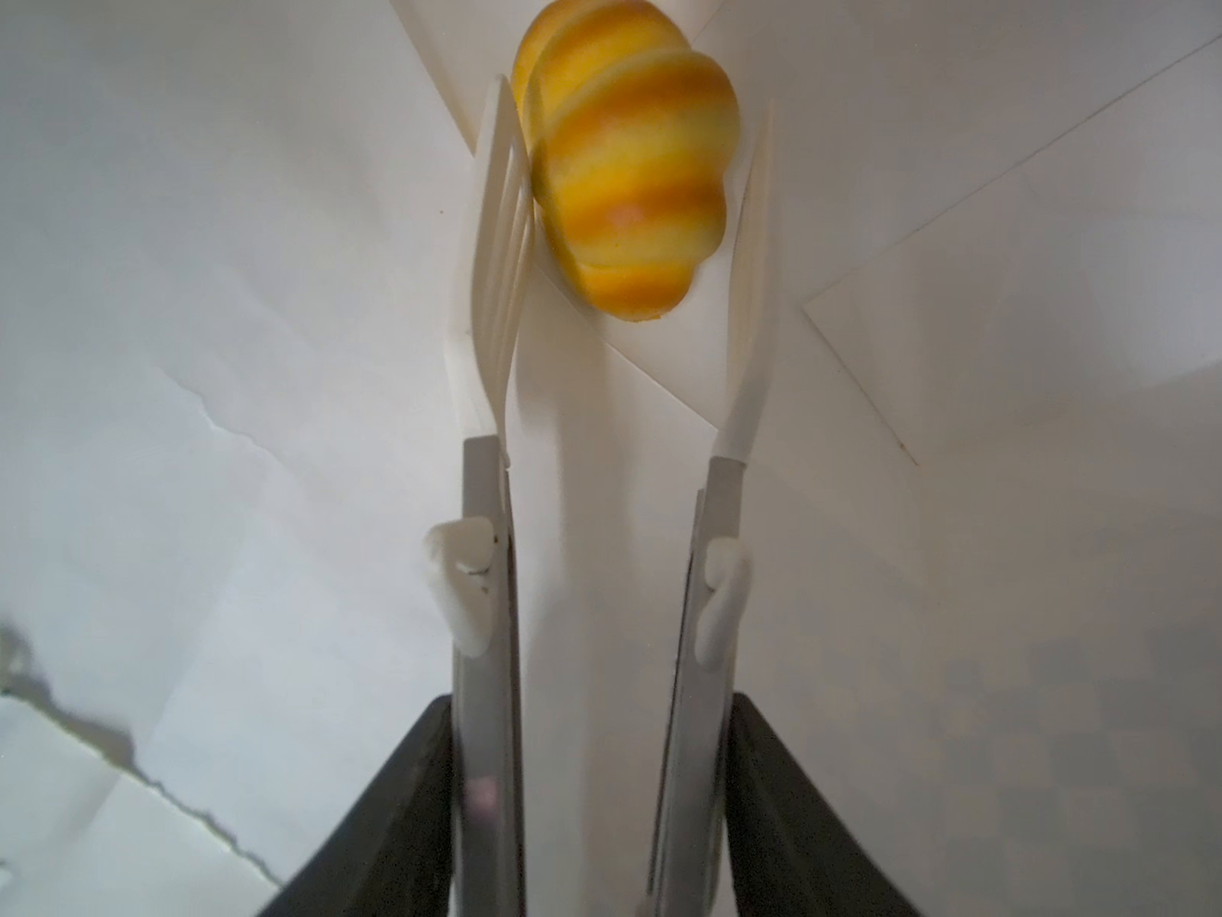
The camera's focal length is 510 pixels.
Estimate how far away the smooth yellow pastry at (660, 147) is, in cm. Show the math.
Real size ≈ 5.5 cm
Edge pixels: (532, 174), (737, 131)
Size in pixels = √((737 − 532)² + (174 − 131)²) = 209 px
Distance = focal length × real size / size in pixels = 510 × 5.5 / 209 = 13.4 cm
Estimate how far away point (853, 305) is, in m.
0.214
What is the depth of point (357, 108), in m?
0.164
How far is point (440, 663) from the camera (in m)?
0.186
